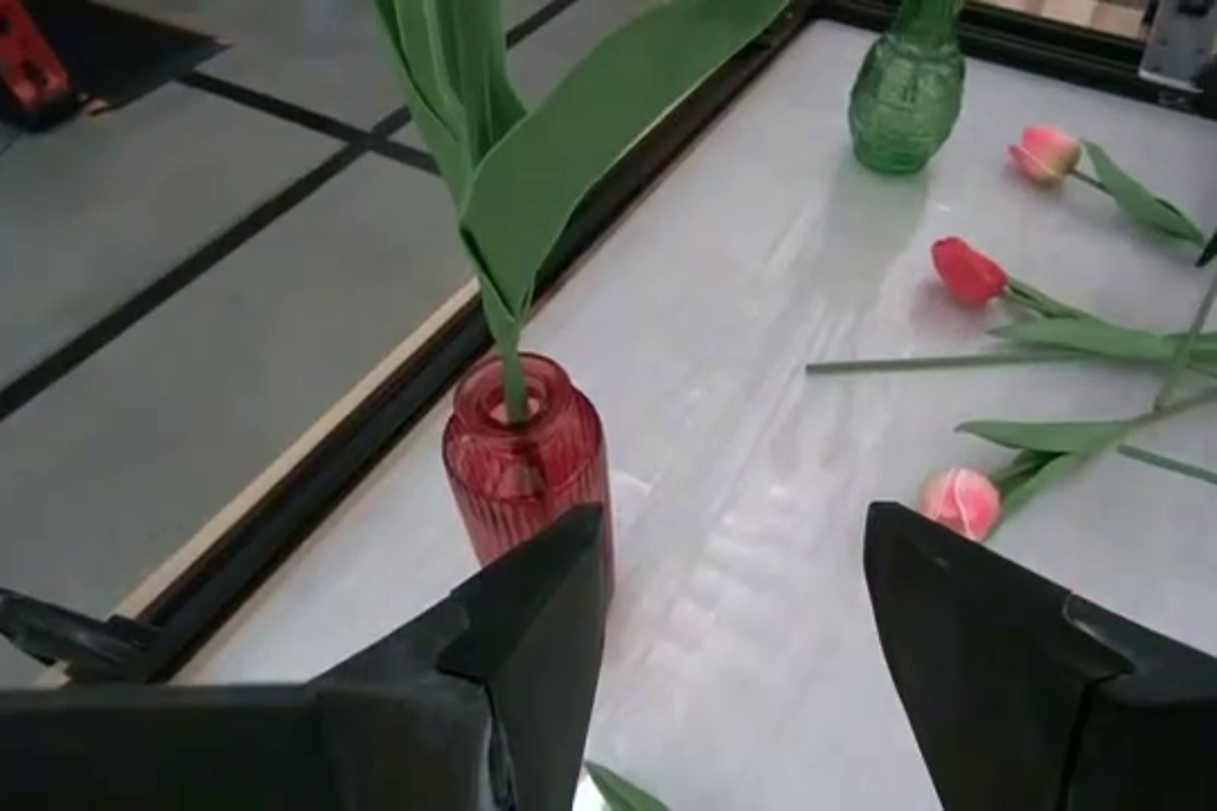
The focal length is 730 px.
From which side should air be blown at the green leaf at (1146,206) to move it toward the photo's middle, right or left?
right

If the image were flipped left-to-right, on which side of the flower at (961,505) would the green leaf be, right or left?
left

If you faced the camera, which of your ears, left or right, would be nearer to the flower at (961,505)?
left

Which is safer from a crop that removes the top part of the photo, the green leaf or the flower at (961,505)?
the flower

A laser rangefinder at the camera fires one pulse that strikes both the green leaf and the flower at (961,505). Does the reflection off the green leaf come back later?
yes

